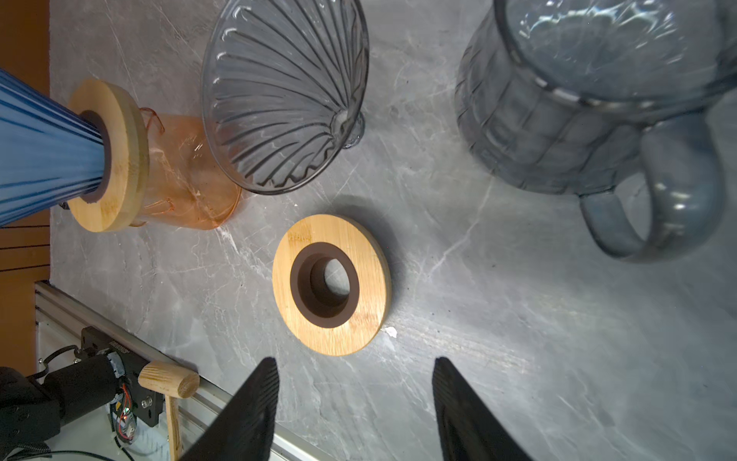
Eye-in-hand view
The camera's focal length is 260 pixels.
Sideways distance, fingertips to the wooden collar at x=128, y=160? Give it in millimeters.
Left 145 millimeters
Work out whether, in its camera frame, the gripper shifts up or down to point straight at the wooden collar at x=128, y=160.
Up
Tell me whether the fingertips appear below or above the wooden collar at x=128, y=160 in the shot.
Below
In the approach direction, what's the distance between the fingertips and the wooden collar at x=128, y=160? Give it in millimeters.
104 millimeters
